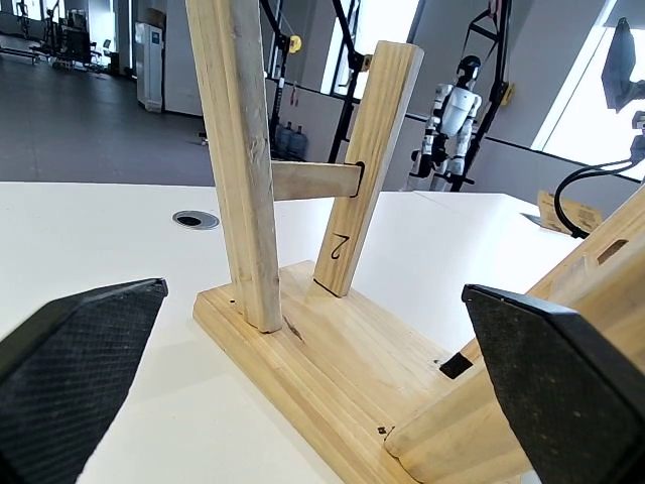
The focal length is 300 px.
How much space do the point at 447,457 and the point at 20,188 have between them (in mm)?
491

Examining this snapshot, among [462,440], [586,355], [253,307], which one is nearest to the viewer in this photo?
[586,355]

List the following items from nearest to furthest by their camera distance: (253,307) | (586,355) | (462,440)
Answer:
1. (586,355)
2. (462,440)
3. (253,307)

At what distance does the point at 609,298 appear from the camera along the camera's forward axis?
0.105 m

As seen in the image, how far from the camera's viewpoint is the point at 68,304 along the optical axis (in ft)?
0.210

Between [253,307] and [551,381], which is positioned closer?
[551,381]

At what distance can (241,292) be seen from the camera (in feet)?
0.719

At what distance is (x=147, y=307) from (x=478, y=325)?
95mm

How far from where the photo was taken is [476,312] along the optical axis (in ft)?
0.290

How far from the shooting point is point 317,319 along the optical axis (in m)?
0.261

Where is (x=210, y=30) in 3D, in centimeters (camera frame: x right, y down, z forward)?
(-5.1, -10.7, 14.0)

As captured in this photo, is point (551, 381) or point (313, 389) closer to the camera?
point (551, 381)

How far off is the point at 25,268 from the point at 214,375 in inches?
7.51

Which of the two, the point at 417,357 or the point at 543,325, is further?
the point at 417,357

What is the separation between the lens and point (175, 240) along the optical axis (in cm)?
34.4

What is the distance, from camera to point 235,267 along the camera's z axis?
0.693ft

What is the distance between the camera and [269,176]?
17.3cm

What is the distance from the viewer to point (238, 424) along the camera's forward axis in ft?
0.614

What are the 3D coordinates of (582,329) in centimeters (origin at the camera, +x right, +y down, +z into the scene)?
(5.3, 1.3, 6.3)

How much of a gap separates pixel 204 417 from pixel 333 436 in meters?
0.078

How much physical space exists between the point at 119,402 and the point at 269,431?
0.426 feet

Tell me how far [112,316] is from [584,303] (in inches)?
5.83

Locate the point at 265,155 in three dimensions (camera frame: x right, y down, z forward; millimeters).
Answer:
(-31, -59, 167)
